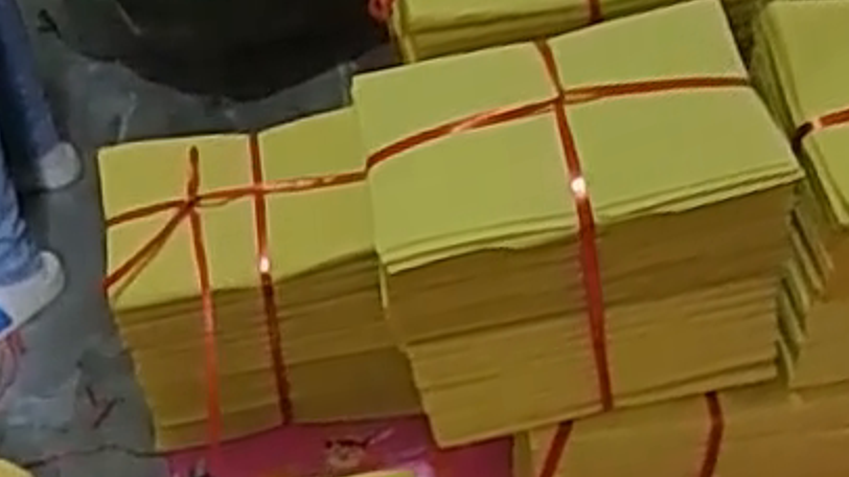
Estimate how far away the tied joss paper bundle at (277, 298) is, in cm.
73.4
